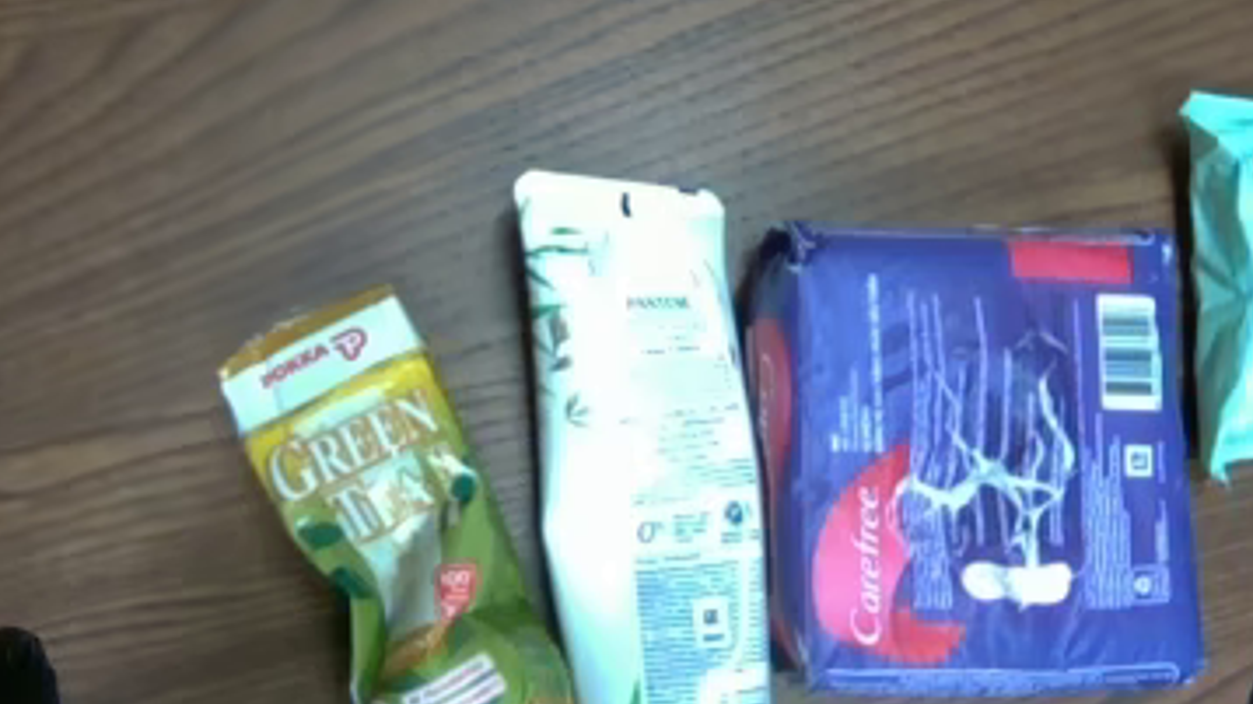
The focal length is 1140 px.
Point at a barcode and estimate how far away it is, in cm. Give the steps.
Location: (1132, 376)
Opposite edges: (1128, 295), (1128, 408)
Size in the image = 408 - 295 = 113 px
Real size ≈ 3.2 cm
Distance from the camera = focal length · real size / size in the image = 1140 · 3.2 / 113 = 32.3 cm
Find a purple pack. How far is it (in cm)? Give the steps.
Location: (960, 348)
Opposite edges: (960, 234), (985, 692)
Size in the image = √((985 - 960)² + (692 - 234)²) = 459 px
Real size ≈ 12.5 cm
Distance from the camera = focal length · real size / size in the image = 1140 · 12.5 / 459 = 31.0 cm
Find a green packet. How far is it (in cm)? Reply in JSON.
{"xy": [344, 425], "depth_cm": 30.1}
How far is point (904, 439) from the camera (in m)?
0.309
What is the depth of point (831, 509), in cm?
30.4
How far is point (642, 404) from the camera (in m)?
0.320
